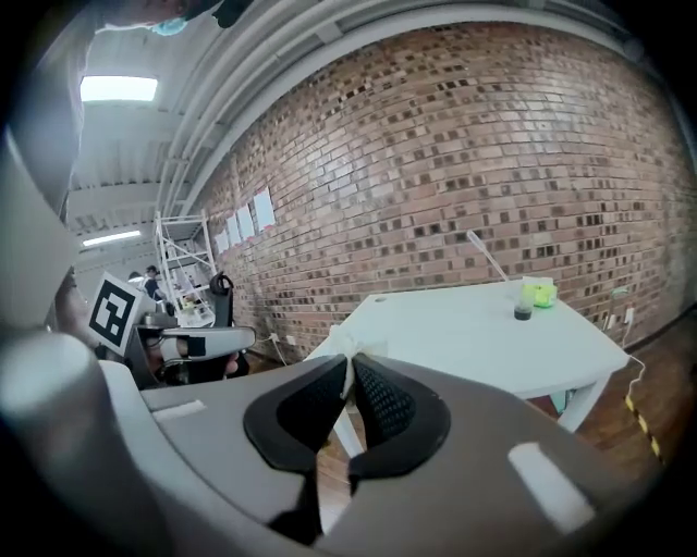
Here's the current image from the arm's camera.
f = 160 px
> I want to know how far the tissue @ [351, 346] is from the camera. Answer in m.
0.109 m
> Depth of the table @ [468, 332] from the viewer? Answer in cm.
37.3 cm
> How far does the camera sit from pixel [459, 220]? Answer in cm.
63.6 cm
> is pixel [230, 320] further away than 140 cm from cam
no
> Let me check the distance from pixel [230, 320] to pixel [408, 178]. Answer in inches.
51.3 in
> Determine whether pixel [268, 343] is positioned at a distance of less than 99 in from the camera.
yes
